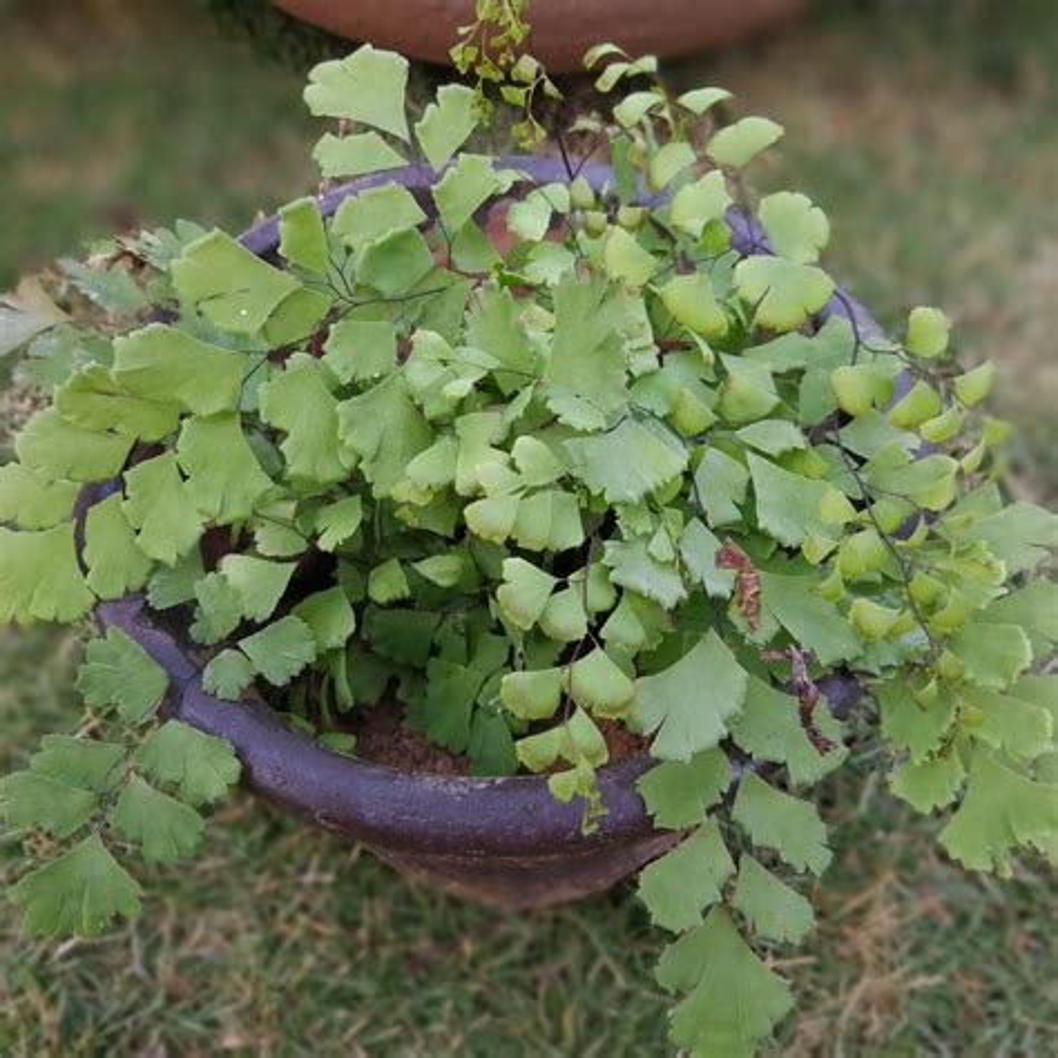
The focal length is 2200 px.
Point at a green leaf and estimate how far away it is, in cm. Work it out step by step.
Location: (588, 349)
Endpoints: (581, 280), (594, 427)
Size in the image = sqrt((594 - 581)^2 + (427 - 280)^2) = 148 px
True size: about 4.9 cm
Distance = focal length * true size / size in the image = 2200 * 4.9 / 148 = 72.8 cm
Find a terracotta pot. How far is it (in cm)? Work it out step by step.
Location: (434, 806)
Endpoints: (420, 170), (440, 887)
Size in the image = sqrt((440 - 420)^2 + (887 - 170)^2) = 717 px
True size: about 24.6 cm
Distance = focal length * true size / size in the image = 2200 * 24.6 / 717 = 75.5 cm
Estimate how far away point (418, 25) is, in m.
1.019
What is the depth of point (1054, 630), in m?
0.757
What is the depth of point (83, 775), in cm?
75.5
